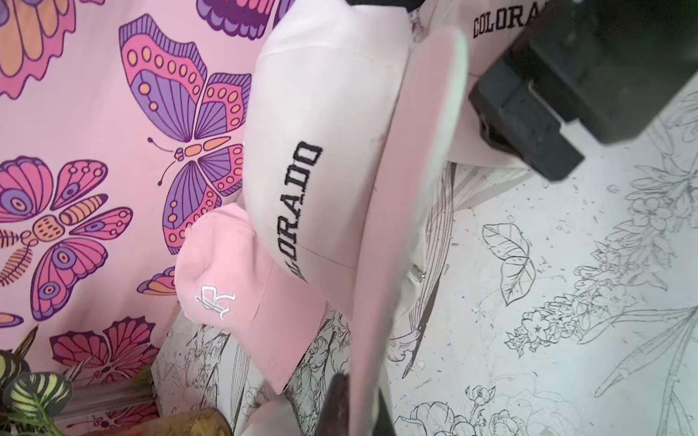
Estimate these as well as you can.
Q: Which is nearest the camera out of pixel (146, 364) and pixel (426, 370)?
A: pixel (426, 370)
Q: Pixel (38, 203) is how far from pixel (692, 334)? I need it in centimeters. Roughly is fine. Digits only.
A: 65
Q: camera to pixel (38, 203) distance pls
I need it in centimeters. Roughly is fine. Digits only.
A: 40
